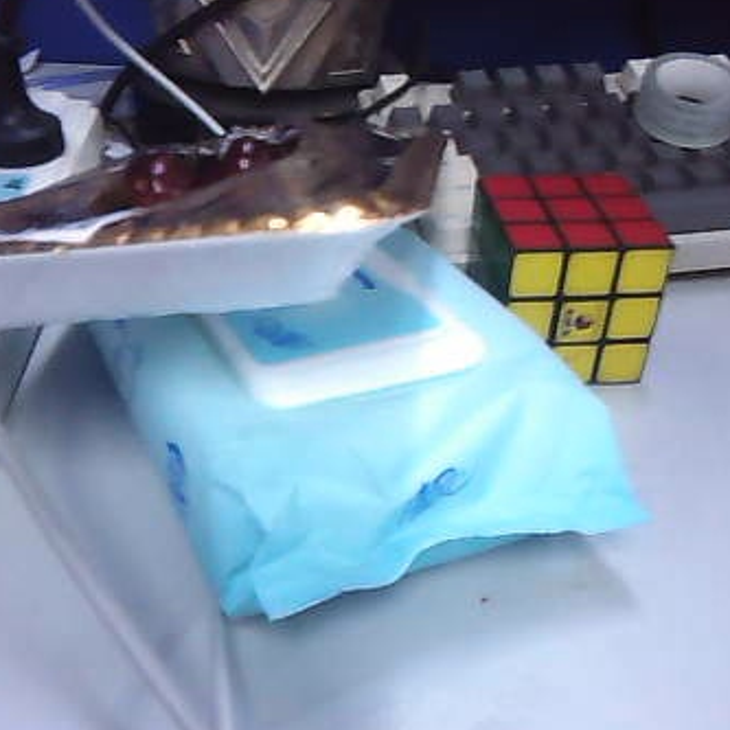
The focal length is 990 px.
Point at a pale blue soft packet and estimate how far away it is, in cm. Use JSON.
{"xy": [312, 503], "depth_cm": 23.7}
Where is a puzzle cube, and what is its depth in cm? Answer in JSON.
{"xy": [575, 251], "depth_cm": 32.5}
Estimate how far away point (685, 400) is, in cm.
34.8
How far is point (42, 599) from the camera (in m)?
0.269
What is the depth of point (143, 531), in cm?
28.9
